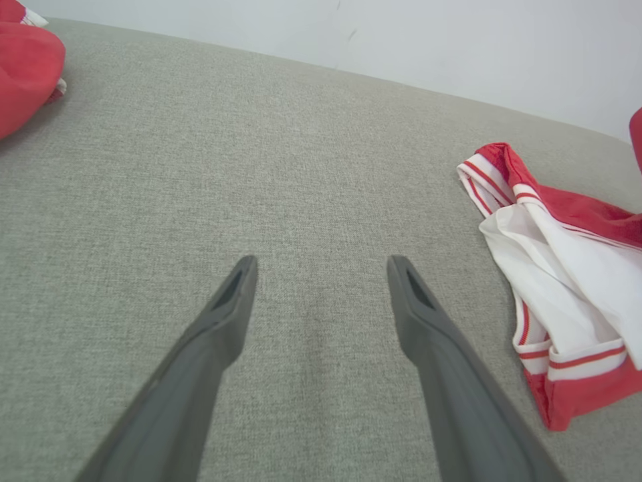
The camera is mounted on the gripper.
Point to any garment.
(x=588, y=287)

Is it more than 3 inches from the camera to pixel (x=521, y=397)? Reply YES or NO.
YES

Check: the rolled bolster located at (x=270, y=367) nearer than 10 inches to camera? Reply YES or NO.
rolled bolster not visible

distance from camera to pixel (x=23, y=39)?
about 7.2 inches

